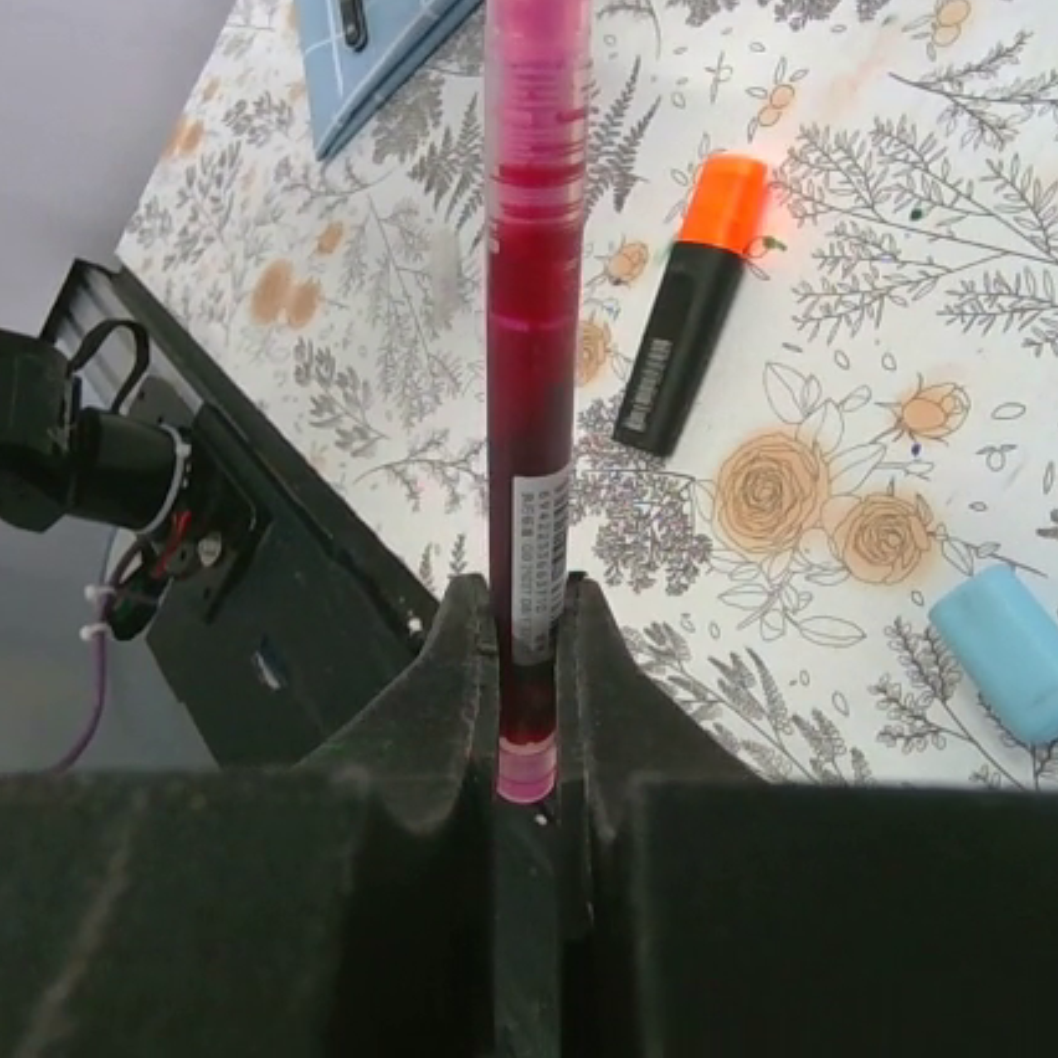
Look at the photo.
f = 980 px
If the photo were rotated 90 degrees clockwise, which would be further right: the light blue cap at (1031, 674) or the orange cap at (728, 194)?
the orange cap
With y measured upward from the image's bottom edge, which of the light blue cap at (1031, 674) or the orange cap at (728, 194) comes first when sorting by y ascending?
the light blue cap
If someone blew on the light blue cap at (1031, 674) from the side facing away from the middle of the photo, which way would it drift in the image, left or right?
left
